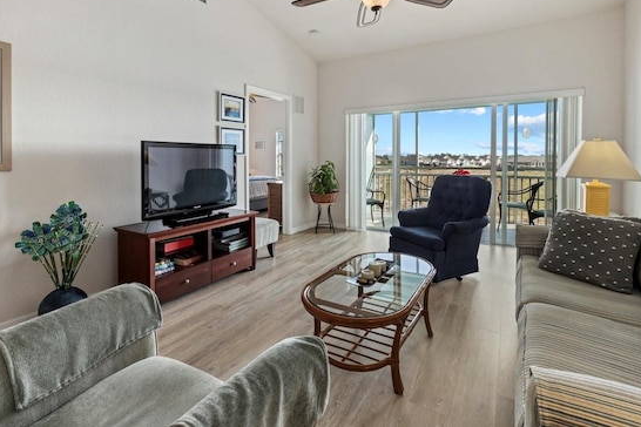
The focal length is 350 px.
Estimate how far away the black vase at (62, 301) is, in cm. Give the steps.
Endpoints: (37, 312), (86, 292)
Actual size ~ 35.6 cm
Size in the image = sqrt((86 - 37)**2 + (312 - 292)**2) = 53 px
Depth = focal length * actual size / size in the image = 350 * 35.6 / 53 = 235.1 cm
